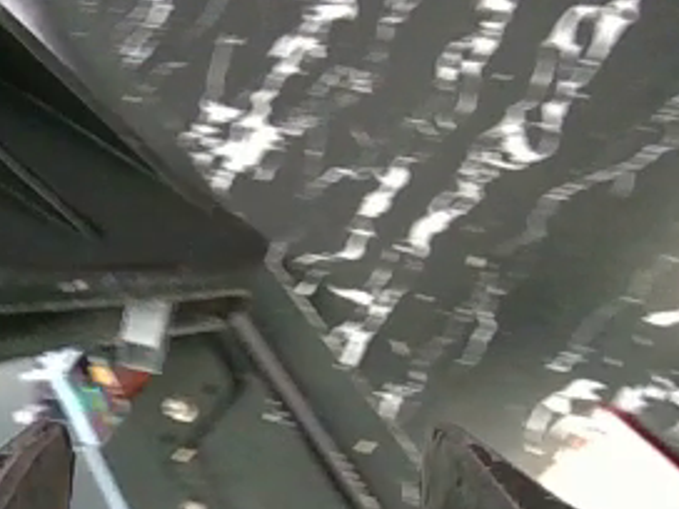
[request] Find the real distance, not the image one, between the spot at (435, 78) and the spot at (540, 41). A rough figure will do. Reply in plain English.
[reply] 54 mm
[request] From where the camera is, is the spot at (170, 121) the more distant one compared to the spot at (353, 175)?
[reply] Yes.
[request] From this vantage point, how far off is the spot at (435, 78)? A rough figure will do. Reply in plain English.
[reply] The camera is 483 mm from the spot at (435, 78).
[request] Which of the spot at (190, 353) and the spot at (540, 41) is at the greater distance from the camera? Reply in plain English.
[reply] The spot at (190, 353) sits farther back.
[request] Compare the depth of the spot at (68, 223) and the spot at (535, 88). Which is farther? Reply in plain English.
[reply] The spot at (535, 88) is deeper.
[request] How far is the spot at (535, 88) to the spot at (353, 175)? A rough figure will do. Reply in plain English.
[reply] Straight line: 101 mm.
